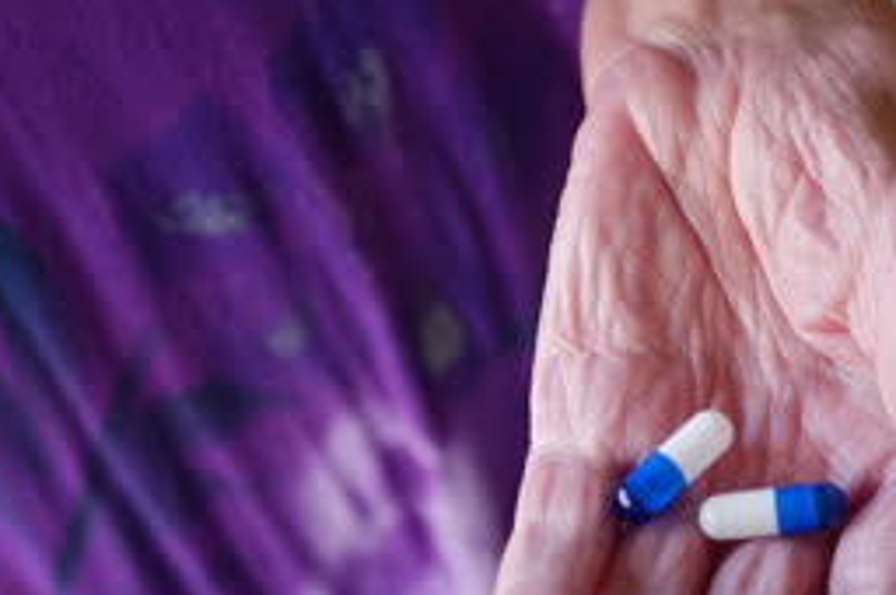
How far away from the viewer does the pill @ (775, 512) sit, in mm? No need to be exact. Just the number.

257

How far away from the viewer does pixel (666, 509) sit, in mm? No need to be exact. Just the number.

262

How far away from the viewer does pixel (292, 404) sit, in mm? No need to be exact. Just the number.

274

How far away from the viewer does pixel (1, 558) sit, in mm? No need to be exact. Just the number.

267

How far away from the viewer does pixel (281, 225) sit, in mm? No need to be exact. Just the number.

270

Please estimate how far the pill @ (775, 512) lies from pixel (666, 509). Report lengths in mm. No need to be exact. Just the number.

15

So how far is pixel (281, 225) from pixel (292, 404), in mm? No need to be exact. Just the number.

24

